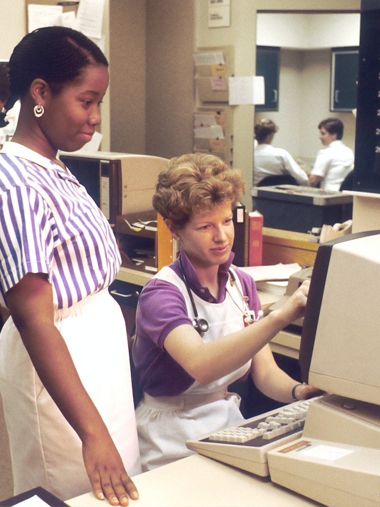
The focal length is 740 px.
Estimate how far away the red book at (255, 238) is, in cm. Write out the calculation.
Endpoints: (255, 211), (255, 266)
Actual span: about 20.9 cm
Span in the image = 266 - 211 = 55 px
Depth = focal length * actual span / span in the image = 740 * 20.9 / 55 = 281.2 cm
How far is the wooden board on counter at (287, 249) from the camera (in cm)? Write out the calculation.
Endpoints: (262, 242), (319, 244)
Actual span: about 22.2 cm
Span in the image = sqrt((319 - 262)^2 + (244 - 242)^2) = 57 px
Depth = focal length * actual span / span in the image = 740 * 22.2 / 57 = 288.2 cm
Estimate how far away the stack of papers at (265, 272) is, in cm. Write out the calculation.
Endpoints: (242, 270), (300, 267)
Actual span: about 21.2 cm
Span in the image = sqrt((300 - 242)^2 + (270 - 267)^2) = 58 px
Depth = focal length * actual span / span in the image = 740 * 21.2 / 58 = 270.5 cm
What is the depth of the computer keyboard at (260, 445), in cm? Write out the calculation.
Endpoints: (186, 445), (322, 396)
Actual span: about 24.9 cm
Span in the image = sqrt((322 - 186)^2 + (445 - 396)^2) = 145 px
Depth = focal length * actual span / span in the image = 740 * 24.9 / 145 = 127.1 cm
